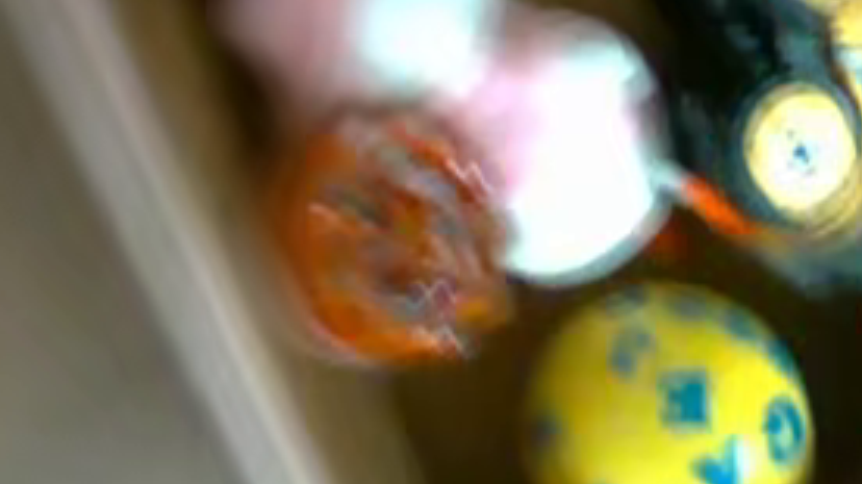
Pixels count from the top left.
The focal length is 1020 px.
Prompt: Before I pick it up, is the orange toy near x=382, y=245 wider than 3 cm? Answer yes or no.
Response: yes

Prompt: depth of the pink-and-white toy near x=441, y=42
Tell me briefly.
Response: About 21 cm from the camera.

